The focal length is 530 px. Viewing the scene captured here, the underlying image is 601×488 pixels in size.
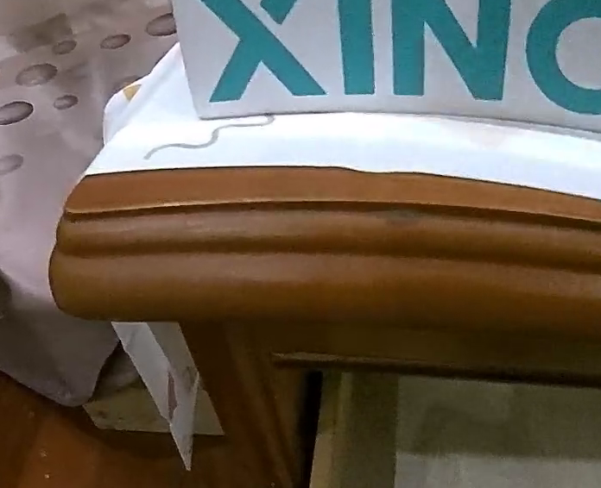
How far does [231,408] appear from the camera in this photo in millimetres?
210

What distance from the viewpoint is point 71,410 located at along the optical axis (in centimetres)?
64.7

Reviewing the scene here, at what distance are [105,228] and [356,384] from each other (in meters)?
0.237

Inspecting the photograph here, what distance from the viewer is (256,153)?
5.17 inches

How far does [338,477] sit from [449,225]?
0.175 m

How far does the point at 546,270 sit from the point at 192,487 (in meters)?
0.543

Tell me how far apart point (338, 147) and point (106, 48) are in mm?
403

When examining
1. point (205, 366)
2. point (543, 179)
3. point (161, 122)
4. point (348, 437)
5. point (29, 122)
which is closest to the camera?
point (543, 179)

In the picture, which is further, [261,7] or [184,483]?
[184,483]

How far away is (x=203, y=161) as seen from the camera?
0.131 meters

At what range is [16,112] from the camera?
46.6 centimetres

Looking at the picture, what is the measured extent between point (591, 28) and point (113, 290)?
0.454 feet

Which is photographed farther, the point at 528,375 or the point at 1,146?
the point at 1,146

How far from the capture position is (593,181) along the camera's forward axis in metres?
0.115

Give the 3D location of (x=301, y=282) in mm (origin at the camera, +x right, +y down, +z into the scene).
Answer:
(0, 8, 116)

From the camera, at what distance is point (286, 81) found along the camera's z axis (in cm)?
14.2

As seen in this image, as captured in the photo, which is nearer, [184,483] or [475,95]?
[475,95]

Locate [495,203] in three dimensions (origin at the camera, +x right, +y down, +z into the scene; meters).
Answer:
(0.042, -0.011, 0.111)

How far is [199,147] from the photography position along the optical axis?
136 millimetres

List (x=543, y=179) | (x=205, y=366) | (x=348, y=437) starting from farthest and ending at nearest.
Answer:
1. (x=348, y=437)
2. (x=205, y=366)
3. (x=543, y=179)

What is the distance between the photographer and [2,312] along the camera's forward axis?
528 millimetres

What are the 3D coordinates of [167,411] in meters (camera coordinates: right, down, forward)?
(-0.070, 0.085, 0.260)

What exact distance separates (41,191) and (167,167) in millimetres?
417
